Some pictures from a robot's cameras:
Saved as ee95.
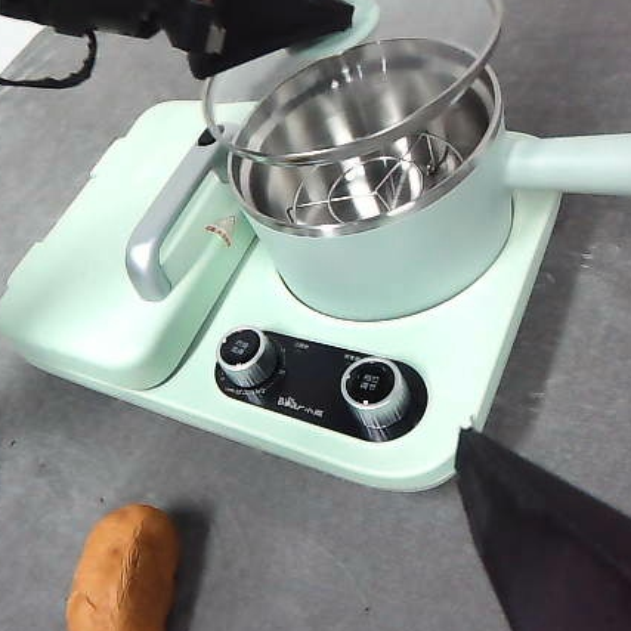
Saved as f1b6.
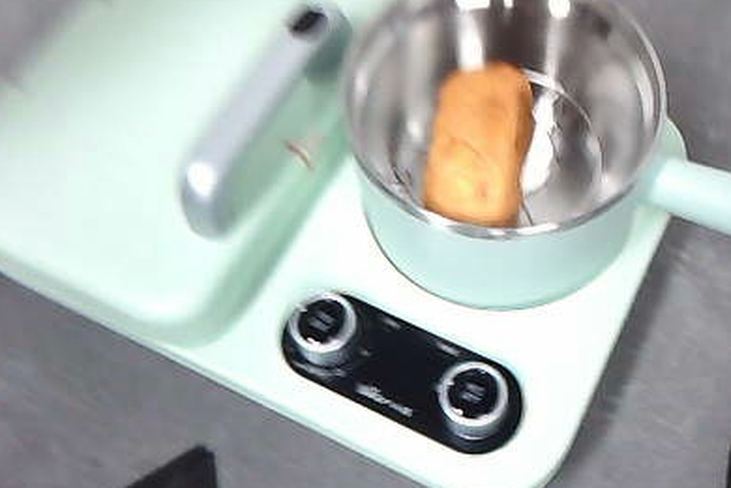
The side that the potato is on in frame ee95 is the left.
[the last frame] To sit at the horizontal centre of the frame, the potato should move left.
